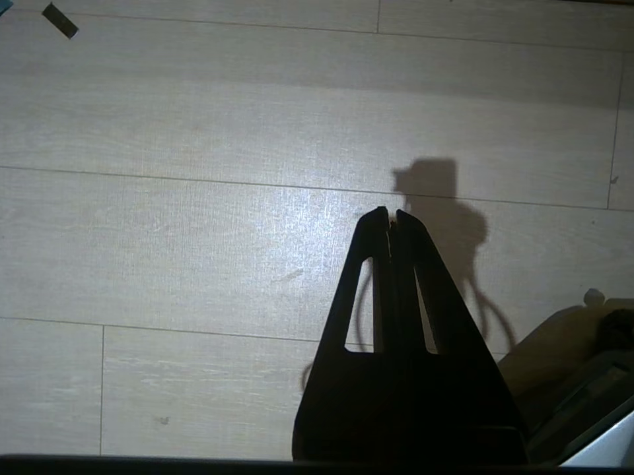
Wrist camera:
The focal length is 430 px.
What's the camera's distance to the point at x=590, y=431, in cm? -> Around 30.5 centimetres.
I'm checking: the point at x=92, y=125 further than 100 centimetres from the camera? Reply YES or NO. -> NO
What is the distance between the camera and the point at x=420, y=49, in cm? -> Depth: 52.4 centimetres.
